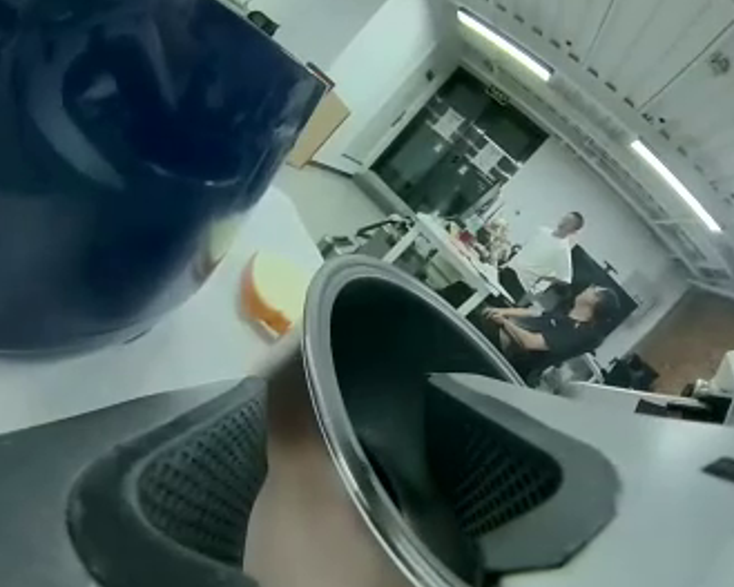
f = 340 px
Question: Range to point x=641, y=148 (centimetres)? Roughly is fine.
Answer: The depth is 244 cm.

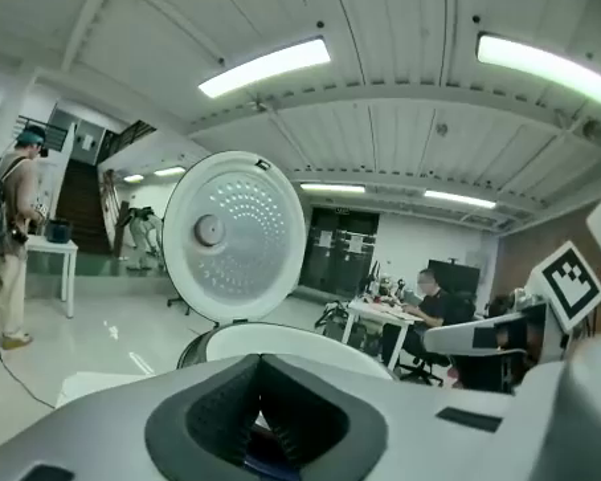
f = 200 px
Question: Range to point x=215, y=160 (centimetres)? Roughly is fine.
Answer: The depth is 24 cm.

